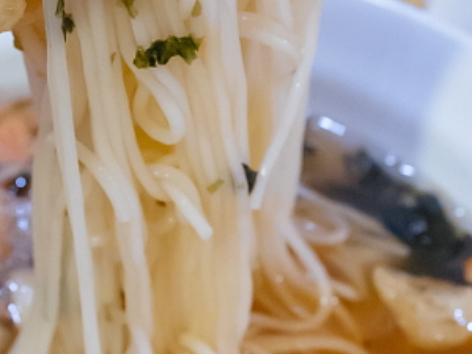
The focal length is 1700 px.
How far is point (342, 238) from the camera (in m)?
0.348
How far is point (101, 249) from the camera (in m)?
0.315
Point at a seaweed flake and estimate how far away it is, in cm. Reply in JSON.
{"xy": [408, 219], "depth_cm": 34.2}
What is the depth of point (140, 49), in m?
0.292
